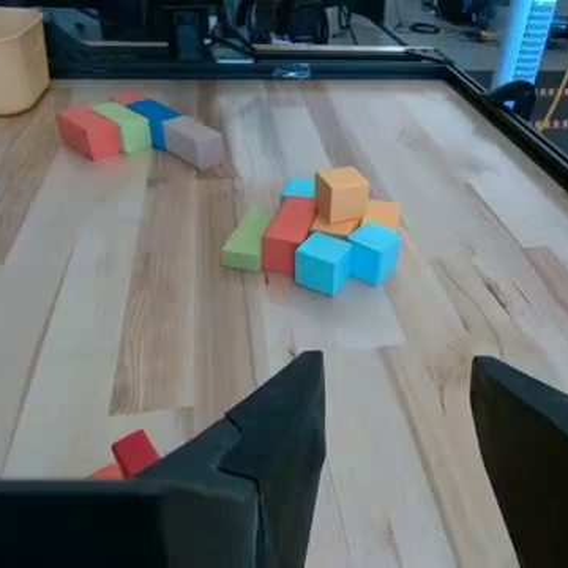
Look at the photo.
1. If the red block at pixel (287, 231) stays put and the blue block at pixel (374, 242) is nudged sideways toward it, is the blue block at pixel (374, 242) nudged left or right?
left
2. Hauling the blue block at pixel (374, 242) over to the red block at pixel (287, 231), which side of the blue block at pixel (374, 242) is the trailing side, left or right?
right
